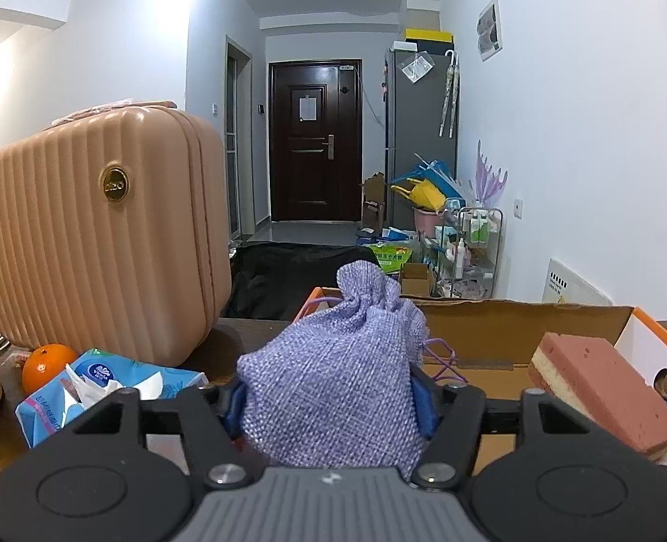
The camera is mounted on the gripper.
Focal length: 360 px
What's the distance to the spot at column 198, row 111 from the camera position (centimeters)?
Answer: About 237.1 centimeters from the camera.
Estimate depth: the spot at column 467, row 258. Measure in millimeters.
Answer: Somewhere near 1777 millimeters.
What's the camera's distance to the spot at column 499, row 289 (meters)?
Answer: The spot at column 499, row 289 sits about 1.740 meters away.
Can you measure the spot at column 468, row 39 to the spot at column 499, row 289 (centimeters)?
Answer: approx 172.9 centimeters
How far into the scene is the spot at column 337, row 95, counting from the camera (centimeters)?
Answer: Close to 403.3 centimeters.
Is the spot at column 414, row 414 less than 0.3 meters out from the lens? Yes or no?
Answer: Yes
